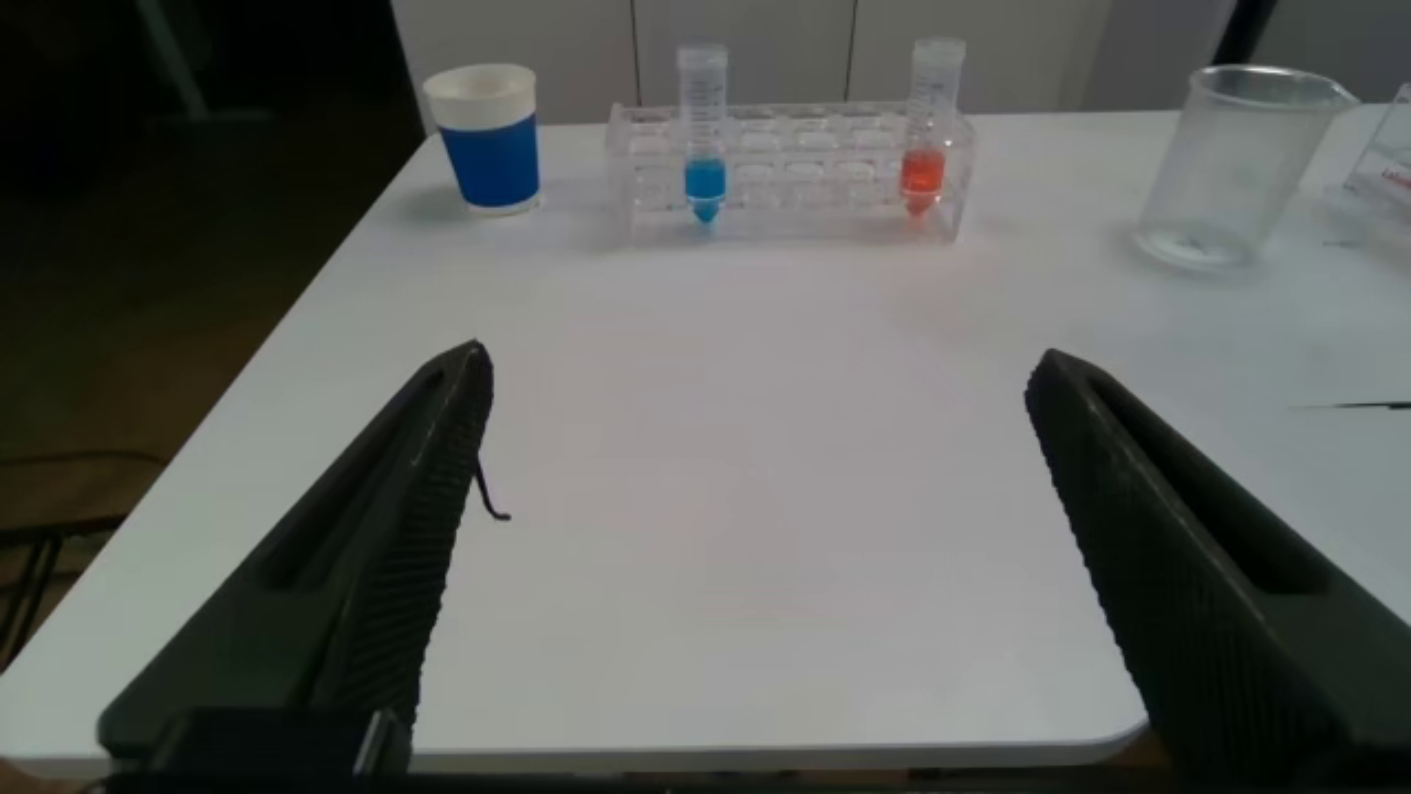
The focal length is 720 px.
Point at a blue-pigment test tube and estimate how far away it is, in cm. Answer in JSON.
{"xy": [702, 58], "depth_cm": 44.0}
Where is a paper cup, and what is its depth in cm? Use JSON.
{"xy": [497, 175], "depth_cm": 51.6}
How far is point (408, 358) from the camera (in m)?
0.408
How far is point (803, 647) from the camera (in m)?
0.268
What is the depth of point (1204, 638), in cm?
7.4
